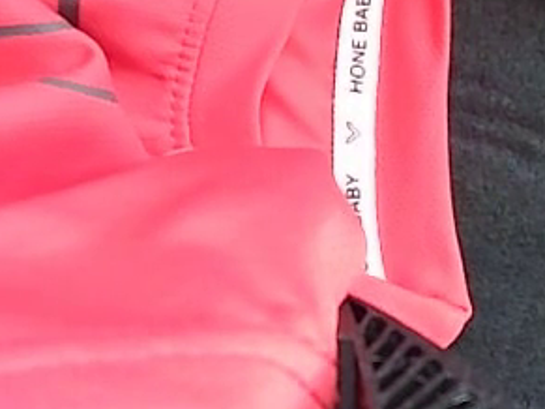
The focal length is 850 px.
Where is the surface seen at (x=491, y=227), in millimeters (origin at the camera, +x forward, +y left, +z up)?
(216, -57, -6)

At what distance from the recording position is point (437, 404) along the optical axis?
103mm

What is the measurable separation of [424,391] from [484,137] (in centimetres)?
12.2

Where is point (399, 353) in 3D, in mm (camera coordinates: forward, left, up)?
(114, -17, -20)

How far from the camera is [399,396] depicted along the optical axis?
0.346 feet

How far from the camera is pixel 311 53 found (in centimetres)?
19.0

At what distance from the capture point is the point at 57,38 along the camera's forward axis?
0.525 feet

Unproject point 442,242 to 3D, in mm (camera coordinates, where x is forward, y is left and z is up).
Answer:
(187, -38, -9)

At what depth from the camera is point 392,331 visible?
4.71 inches

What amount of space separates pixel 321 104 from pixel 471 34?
51mm

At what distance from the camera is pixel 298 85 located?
0.189 meters

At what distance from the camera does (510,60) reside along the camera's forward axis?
0.215 m

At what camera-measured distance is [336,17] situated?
7.53 inches

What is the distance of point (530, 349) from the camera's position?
0.218m
